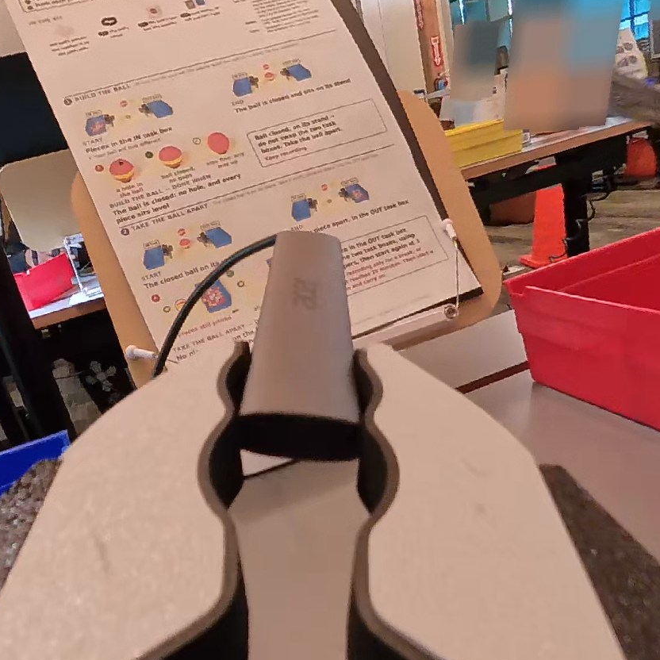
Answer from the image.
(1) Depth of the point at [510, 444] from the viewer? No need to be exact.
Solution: Approximately 10 cm.
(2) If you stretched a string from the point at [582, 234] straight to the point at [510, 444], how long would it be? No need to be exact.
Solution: Approximately 269 cm.
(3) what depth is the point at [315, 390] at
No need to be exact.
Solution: Approximately 11 cm.
